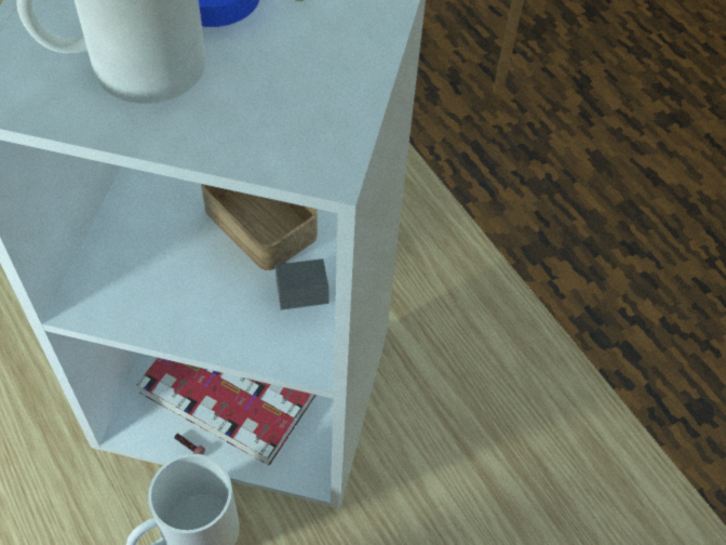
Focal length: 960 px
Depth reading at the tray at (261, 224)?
It's about 37.5 inches away.
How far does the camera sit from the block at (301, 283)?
34.8 inches, roughly.
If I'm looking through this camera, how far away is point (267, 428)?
Maybe 43.7 inches.
